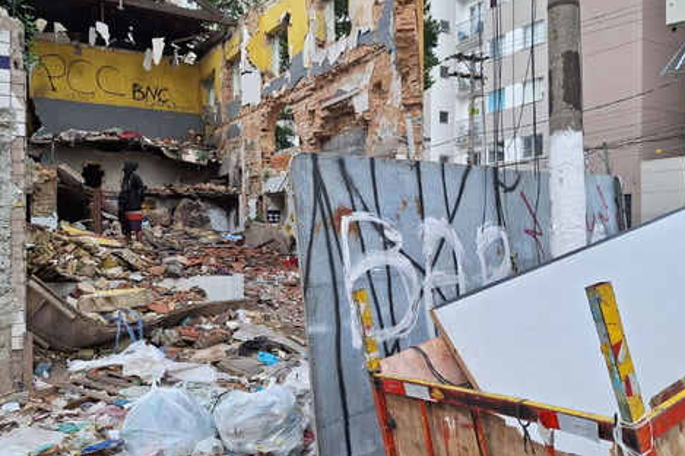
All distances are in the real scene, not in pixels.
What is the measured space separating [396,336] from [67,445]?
2.37 m

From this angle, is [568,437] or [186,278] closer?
[568,437]

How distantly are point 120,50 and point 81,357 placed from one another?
1585cm

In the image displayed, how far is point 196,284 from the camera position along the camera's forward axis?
25.2 ft

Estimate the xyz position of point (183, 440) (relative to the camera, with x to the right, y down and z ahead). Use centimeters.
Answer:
(-101, 135, 340)

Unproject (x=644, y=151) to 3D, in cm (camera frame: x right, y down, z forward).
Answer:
(1265, -320, 2220)

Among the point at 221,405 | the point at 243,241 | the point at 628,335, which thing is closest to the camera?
the point at 628,335

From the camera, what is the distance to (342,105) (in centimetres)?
1265

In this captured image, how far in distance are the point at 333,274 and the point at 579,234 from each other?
2.06m

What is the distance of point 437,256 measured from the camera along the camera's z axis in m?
3.50

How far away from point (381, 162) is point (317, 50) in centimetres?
1097

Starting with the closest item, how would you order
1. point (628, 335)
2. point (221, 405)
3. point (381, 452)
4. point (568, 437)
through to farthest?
1. point (568, 437)
2. point (628, 335)
3. point (381, 452)
4. point (221, 405)

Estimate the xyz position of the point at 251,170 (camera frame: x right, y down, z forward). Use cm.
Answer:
(-276, -175, 1650)

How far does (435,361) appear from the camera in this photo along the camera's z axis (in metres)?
2.36

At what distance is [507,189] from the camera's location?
14.9 feet

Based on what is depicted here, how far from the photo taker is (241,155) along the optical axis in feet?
55.5

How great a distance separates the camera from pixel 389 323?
3.10 meters

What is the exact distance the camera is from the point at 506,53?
26.2 metres

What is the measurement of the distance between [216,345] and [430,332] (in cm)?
355

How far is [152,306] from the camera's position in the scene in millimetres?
6780

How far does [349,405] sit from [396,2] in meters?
9.60

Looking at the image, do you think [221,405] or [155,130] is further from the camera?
[155,130]
